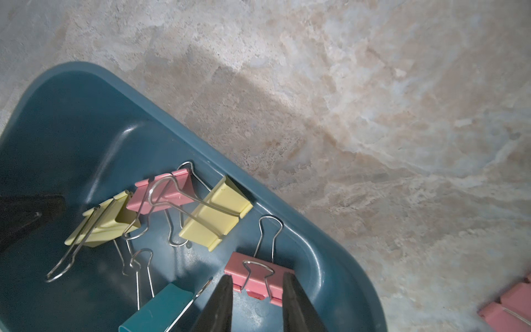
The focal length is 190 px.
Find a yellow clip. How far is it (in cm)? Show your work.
Position in the image: (225, 196)
Edge pixels: (193, 241), (239, 190)
Span in the image = √((239 - 193)² + (241 - 190)²) = 69 px
Real span ≈ 5.2 cm
Distance from the camera = focal length × real span / span in the image = 190 × 5.2 / 69 = 14.3 cm
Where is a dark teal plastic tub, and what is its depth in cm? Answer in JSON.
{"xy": [87, 139], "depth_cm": 15.1}
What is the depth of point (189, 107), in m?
0.17
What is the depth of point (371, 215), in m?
0.14
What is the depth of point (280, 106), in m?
0.15
